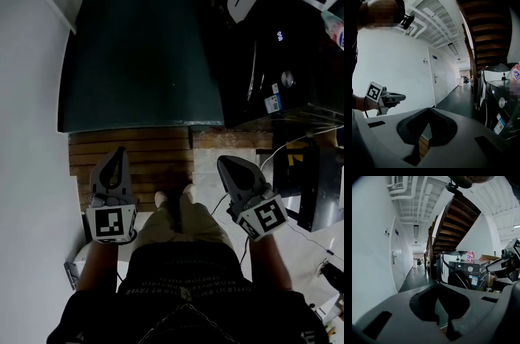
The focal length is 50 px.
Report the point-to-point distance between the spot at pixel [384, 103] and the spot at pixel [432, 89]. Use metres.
About 1.42 metres
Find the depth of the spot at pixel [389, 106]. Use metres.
About 0.18 metres
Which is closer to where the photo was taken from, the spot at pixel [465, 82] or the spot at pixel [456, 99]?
The spot at pixel [456, 99]
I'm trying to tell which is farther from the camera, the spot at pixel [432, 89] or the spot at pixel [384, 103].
The spot at pixel [432, 89]
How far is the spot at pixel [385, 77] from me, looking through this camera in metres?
About 0.56 metres
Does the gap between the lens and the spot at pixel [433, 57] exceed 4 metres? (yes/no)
No
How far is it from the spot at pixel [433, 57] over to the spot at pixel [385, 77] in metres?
About 1.60 metres
